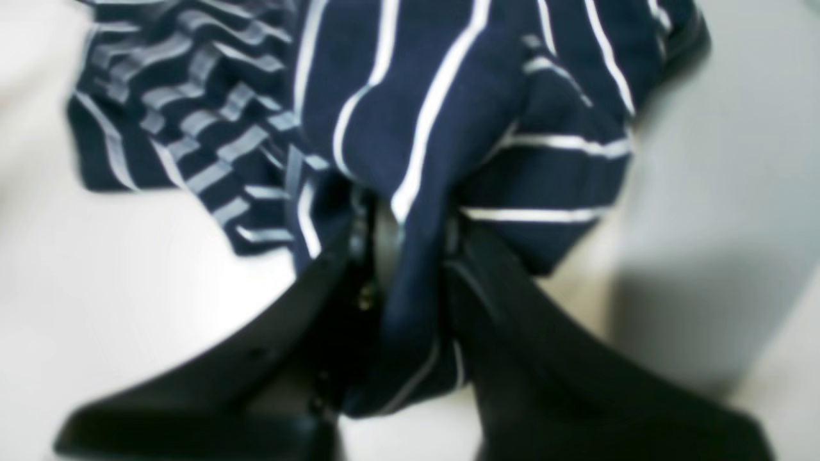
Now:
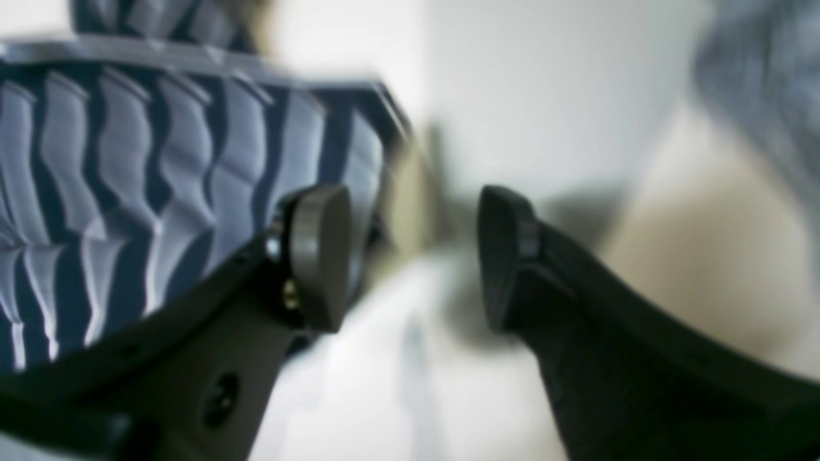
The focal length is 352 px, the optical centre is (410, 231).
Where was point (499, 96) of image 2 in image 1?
[706, 180]
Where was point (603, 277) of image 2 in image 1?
on the gripper
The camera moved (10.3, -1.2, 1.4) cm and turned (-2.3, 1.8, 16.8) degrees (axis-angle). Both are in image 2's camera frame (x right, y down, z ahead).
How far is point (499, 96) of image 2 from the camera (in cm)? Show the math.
Match in image 1: (706, 180)
Lens distortion: small
With the camera's turn undone = (706, 180) rotated by (2.3, -1.8, -16.8) degrees = (662, 86)
Shift in x = 662 − 499 = 163 px
Pixels from centre = 662 − 410 = 252 px
Depth = (focal length × move right − pixels from centre × move ahead) ÷ shift = (352 × 10.3 − 252 × 1.4) ÷ 163 = (3625.6 − 352.8) ÷ 163 = 3272.8 ÷ 163 = 20.1 cm
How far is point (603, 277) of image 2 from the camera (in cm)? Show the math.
Match in image 1: it moves with the camera, so can't triangulate
Depth ≈ 7.1 cm
